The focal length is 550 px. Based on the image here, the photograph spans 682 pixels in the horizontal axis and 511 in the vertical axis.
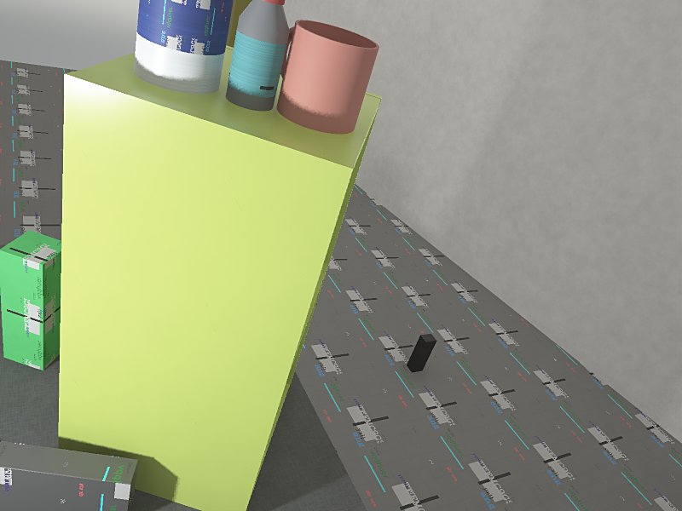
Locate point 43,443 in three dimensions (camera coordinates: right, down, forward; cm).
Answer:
(-44.2, 27.9, 81.1)

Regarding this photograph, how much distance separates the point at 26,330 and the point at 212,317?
1.475ft

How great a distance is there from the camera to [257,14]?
52.4 cm

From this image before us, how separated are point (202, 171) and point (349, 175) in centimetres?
14.5

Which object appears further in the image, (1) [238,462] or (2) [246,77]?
(1) [238,462]

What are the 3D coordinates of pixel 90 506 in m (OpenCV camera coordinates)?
(-0.329, 0.330, 0.719)

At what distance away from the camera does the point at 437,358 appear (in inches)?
107.74

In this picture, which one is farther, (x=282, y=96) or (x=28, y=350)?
(x=28, y=350)

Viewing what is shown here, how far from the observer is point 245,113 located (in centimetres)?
55.2

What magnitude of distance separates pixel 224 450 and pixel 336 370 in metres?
1.761

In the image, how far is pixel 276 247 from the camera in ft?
1.832

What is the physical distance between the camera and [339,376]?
95.86 inches

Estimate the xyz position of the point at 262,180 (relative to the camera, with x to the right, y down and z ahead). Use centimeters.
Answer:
(-7.6, -7.2, 52.5)

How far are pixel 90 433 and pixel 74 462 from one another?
0.050 meters

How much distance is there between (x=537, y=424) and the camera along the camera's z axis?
99.48 inches

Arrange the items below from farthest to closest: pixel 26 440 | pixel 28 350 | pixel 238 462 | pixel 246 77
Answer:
1. pixel 28 350
2. pixel 26 440
3. pixel 238 462
4. pixel 246 77

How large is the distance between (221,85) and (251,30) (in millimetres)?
97

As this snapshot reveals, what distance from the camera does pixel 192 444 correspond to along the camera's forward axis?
72.6 cm

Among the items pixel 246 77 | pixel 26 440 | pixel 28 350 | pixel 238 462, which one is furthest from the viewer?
pixel 28 350

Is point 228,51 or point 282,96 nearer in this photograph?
point 282,96

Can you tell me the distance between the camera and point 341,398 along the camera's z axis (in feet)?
7.626

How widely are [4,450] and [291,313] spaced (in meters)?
0.423

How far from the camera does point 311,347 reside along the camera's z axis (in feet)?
8.350
